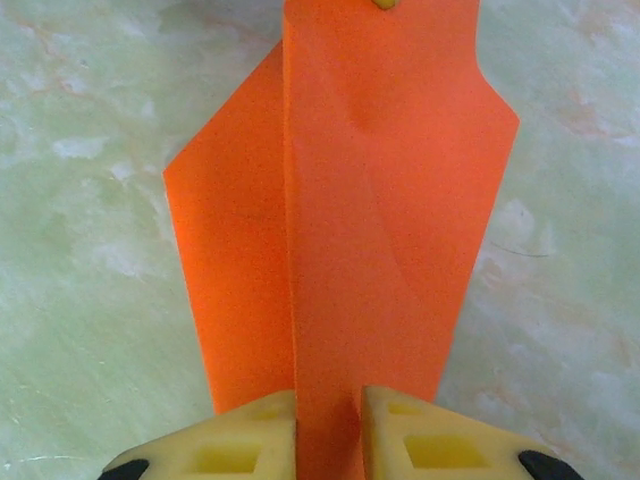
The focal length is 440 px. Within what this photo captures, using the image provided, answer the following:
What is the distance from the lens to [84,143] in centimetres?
13.3

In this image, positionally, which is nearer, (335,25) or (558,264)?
(335,25)

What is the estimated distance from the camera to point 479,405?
0.409 ft

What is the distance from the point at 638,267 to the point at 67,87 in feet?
0.676

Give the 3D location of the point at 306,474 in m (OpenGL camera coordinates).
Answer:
(-0.003, -0.047, -0.089)

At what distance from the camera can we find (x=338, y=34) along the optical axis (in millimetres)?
121

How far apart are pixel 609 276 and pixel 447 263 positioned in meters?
0.065

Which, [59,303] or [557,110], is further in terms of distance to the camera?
[557,110]

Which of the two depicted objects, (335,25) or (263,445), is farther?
(335,25)

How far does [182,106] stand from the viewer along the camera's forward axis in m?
0.146

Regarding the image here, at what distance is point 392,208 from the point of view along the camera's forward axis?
0.461 feet

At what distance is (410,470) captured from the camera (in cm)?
6.1

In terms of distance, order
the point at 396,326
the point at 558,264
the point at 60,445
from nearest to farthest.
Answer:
the point at 60,445 → the point at 396,326 → the point at 558,264

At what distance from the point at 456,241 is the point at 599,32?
0.161 meters

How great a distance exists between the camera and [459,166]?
155 mm

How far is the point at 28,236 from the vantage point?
11.8 cm

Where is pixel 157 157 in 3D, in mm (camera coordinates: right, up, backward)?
(-50, 26, -136)

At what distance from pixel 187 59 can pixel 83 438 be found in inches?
4.79

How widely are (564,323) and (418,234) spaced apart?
57mm

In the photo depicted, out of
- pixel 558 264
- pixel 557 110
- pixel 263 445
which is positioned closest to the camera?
pixel 263 445

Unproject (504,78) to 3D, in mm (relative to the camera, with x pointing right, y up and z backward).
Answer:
(79, 69, -187)

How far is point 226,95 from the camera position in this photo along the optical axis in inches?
5.96

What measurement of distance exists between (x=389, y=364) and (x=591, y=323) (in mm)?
76
